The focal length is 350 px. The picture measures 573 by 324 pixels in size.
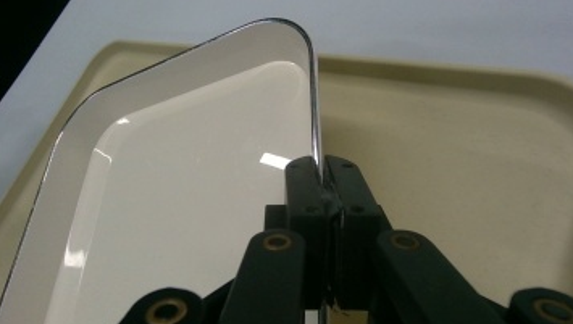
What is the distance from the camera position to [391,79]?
164 mm

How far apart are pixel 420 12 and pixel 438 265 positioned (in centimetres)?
15.6

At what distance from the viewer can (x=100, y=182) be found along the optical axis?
0.718 ft

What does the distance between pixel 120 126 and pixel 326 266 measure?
0.198 meters

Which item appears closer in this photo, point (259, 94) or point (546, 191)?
point (546, 191)

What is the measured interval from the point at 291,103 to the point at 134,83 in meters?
0.109

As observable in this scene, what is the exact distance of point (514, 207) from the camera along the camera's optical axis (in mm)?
121

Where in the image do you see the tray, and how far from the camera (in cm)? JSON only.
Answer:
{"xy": [465, 142], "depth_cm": 13.9}

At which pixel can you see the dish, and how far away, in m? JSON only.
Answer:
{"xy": [165, 215], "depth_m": 0.183}

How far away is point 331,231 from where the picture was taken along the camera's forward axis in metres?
0.081

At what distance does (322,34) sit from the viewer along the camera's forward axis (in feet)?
0.688

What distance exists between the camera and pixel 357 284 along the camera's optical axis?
7.6cm

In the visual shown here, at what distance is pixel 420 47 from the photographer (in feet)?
0.562

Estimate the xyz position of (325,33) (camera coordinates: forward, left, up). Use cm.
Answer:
(20.9, -2.3, 7.7)

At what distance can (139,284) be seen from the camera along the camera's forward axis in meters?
0.174

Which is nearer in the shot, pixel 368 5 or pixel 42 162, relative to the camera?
pixel 368 5

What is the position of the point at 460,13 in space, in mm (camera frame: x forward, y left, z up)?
(168, -84, 71)

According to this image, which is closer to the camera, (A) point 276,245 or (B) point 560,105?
(A) point 276,245

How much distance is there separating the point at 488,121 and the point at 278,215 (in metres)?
0.099
